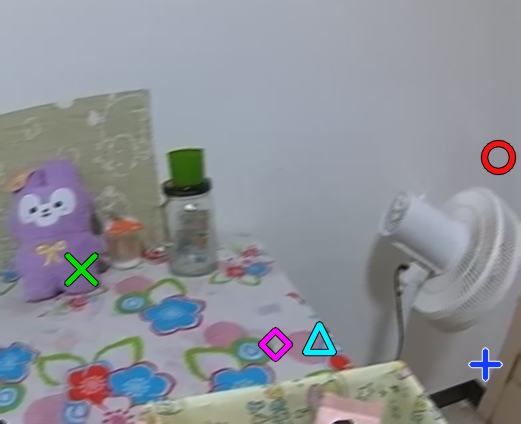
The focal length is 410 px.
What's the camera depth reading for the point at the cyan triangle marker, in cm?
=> Roughly 47.5cm from the viewpoint.
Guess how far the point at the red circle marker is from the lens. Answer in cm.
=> Roughly 95.9cm.
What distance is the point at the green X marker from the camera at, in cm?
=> Somewhere near 56.2cm.
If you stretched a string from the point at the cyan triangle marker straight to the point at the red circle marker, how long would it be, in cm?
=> Close to 81.1cm.
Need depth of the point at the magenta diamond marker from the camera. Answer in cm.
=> Roughly 46.2cm.
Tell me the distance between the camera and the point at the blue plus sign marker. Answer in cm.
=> Somewhere near 123.5cm.
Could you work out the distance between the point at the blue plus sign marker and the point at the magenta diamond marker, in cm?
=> Looks like 116.0cm.
